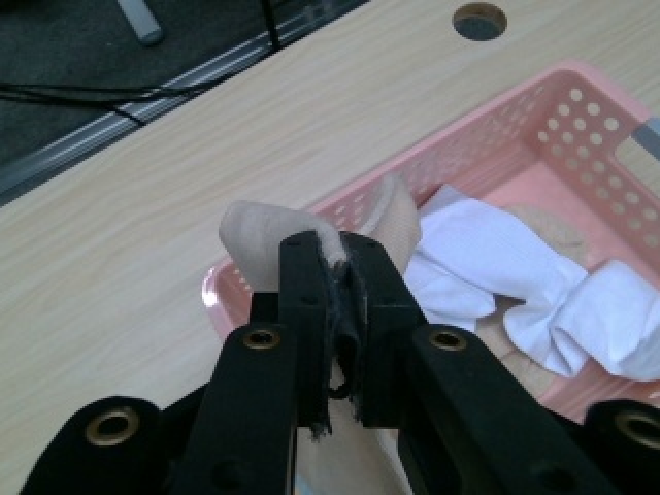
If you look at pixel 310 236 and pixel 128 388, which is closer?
pixel 310 236

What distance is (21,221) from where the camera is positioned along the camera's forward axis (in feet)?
1.22

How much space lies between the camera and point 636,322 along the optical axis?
0.32m

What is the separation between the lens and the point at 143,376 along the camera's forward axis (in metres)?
0.32

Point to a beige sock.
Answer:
(265, 236)

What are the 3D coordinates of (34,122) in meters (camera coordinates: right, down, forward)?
(-0.852, -0.360, 1.207)

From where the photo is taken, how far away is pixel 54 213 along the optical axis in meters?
0.37

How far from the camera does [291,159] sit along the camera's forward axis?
15.22 inches

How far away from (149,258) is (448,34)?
1.122 feet

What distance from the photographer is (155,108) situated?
120.2 cm

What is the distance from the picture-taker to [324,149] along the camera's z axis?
1.279 feet

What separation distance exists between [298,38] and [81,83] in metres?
0.64

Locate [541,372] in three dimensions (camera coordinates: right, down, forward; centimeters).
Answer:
(14.0, 8.3, 31.2)

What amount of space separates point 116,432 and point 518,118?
0.35 meters

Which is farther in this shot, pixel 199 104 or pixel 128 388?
pixel 199 104

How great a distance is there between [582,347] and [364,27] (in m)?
0.33

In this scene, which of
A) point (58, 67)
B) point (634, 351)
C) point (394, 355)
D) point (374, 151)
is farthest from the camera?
point (58, 67)

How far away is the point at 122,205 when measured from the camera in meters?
0.37
